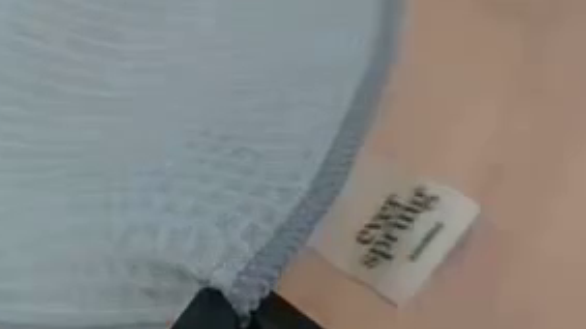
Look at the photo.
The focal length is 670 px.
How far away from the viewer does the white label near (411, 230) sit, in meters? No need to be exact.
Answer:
It's about 0.25 m away.
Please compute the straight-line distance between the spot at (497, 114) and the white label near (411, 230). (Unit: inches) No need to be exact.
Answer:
Roughly 2 in in a straight line.
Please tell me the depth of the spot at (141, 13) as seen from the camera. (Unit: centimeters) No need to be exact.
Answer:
Looks like 24 cm.
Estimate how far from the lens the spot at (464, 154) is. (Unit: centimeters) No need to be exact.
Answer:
Maybe 26 cm.
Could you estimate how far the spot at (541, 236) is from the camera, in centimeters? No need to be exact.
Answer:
Around 25 cm.
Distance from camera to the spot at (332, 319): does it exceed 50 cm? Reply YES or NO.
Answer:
NO
